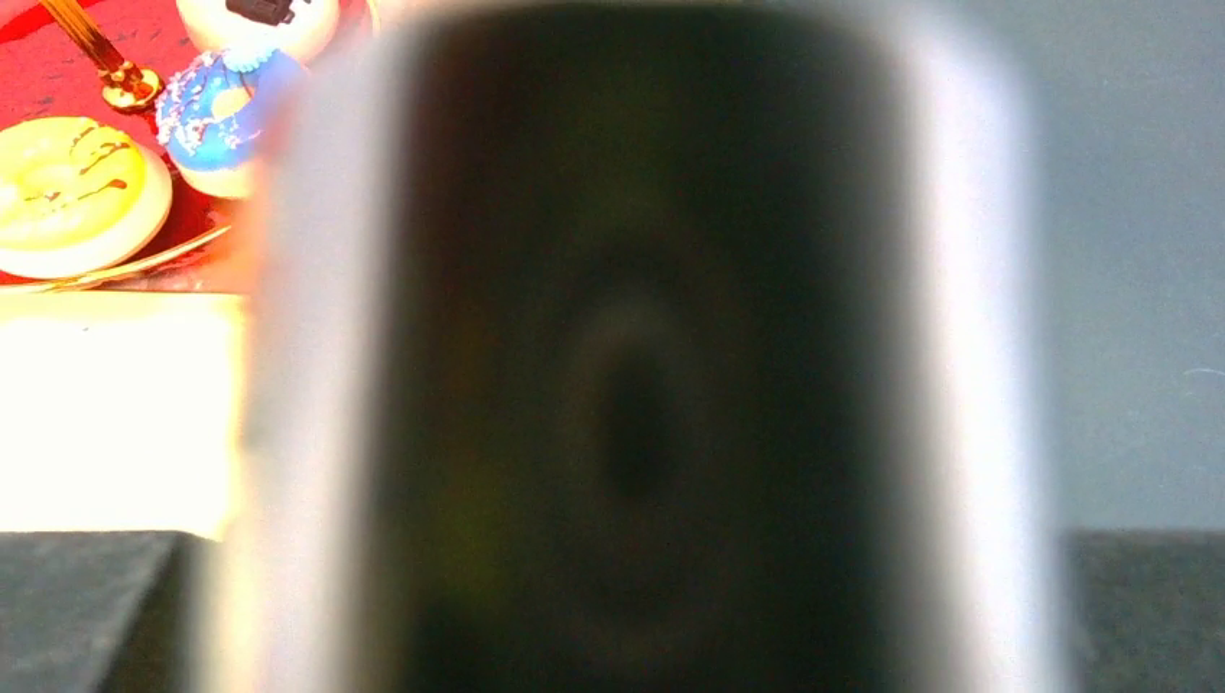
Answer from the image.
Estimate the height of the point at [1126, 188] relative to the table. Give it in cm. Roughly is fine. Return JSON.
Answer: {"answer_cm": 0}
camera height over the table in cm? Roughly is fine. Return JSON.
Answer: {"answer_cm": 20}
